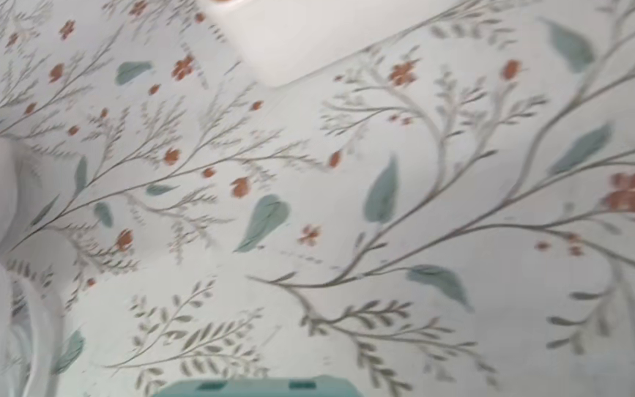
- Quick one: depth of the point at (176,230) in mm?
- 265 millimetres
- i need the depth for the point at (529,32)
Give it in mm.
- 238 millimetres
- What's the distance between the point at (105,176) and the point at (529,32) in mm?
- 246 millimetres
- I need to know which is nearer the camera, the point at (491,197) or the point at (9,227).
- The point at (491,197)
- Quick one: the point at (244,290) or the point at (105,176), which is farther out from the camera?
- The point at (105,176)
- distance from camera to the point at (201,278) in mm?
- 247 millimetres
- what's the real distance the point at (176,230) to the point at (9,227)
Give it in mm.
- 145 millimetres
